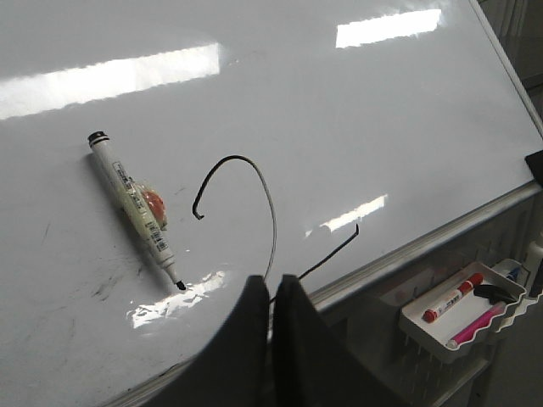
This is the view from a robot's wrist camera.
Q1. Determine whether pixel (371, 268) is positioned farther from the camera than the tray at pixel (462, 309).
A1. no

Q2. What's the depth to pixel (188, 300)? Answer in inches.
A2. 13.1 inches

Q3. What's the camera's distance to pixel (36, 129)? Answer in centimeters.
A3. 31.5 centimeters

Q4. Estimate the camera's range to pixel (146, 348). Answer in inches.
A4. 12.1 inches

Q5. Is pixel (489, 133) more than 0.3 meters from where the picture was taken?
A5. yes

